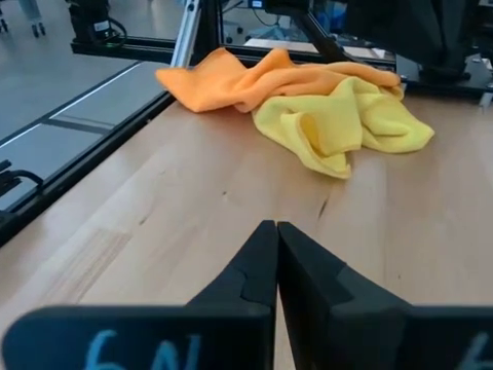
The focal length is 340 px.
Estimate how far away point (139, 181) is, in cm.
32.6
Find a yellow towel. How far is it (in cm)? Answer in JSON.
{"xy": [323, 124], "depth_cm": 33.9}
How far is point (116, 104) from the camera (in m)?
2.267
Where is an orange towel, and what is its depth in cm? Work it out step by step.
Pixel: (213, 86)
Edges: (159, 80), (400, 80)
Apparent size = 400 - 159 = 241 px
Physical size ≈ 32.3 cm
Distance from the camera = focal length × physical size / apparent size = 340 × 32.3 / 241 = 45.6 cm
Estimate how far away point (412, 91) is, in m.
0.466
